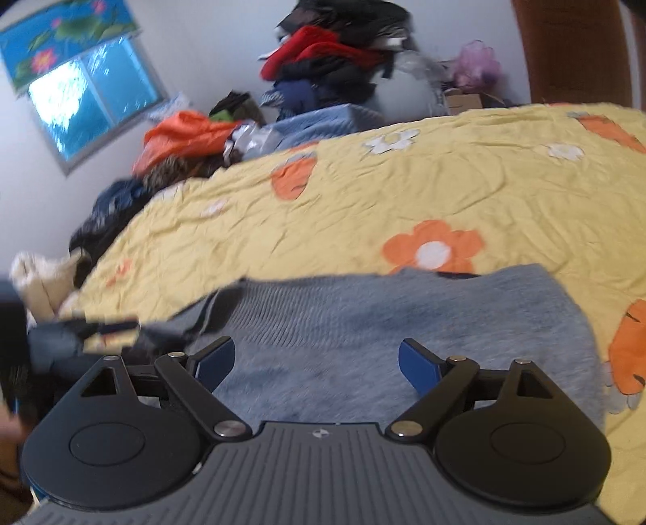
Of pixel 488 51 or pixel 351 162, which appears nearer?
pixel 351 162

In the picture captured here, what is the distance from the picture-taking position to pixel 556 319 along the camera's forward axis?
14.6cm

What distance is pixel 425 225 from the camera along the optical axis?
0.29 m

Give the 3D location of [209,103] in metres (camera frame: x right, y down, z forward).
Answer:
(-1.020, -1.559, 2.364)

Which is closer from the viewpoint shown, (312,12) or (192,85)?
(312,12)

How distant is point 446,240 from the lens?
0.864 feet

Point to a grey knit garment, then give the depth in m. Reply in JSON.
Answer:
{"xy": [403, 322], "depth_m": 0.203}

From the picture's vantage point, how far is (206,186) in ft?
2.19

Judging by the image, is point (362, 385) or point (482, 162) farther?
point (482, 162)

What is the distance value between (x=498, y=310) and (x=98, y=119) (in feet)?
8.46

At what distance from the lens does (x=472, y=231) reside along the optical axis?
0.847 feet

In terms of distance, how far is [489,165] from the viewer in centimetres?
32.2

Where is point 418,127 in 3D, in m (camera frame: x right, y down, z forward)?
(0.182, -0.260, 0.485)

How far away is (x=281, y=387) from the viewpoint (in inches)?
7.36

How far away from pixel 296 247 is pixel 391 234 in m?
0.11

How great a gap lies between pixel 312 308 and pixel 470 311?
0.13 meters

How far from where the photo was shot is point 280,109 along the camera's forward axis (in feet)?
4.99

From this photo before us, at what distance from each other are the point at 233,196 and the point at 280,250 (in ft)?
0.80
